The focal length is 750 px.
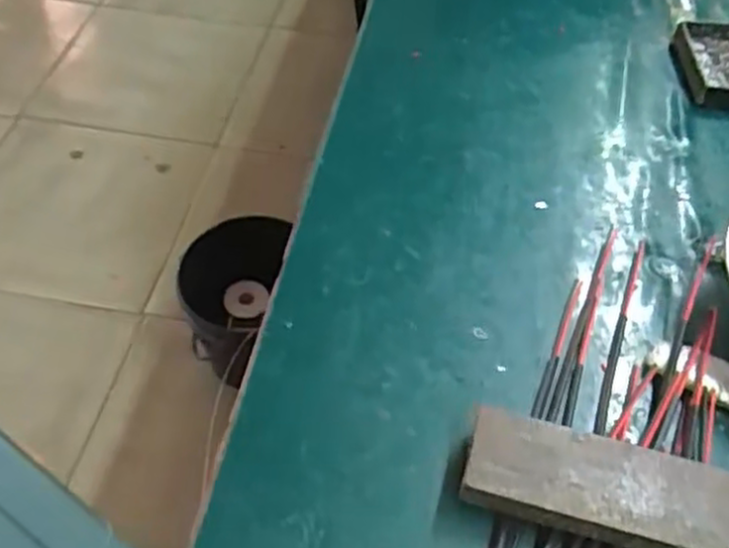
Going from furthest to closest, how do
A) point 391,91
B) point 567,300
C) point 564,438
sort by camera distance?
point 391,91 > point 567,300 > point 564,438

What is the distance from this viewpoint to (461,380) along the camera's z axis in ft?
1.060

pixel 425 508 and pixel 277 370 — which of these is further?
pixel 277 370

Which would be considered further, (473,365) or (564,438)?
(473,365)

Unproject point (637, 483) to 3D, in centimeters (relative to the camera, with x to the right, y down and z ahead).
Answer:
(10.1, 7.7, 27.5)

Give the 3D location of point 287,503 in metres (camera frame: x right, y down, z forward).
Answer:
(-0.029, 0.088, 0.289)

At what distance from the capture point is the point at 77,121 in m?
1.391

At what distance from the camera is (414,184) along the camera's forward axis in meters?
0.392

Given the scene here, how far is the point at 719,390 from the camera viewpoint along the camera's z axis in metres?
0.314

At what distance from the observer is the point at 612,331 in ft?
1.118

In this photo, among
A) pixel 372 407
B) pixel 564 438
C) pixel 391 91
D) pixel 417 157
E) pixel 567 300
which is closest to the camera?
pixel 564 438

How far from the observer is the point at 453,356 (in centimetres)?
33.1

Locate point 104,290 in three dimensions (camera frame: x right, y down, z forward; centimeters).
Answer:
(-40.8, 2.7, 119.6)

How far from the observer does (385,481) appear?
0.296 meters

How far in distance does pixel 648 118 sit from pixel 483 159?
10.4cm

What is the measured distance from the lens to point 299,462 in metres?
0.298

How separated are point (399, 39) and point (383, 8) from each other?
0.142 feet

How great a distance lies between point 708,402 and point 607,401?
42 mm

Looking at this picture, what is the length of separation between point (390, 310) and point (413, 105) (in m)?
0.148

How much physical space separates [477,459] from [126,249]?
3.463 feet

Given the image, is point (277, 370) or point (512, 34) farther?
point (512, 34)

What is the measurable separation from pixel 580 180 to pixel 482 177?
0.173 ft

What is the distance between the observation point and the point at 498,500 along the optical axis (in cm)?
27.3
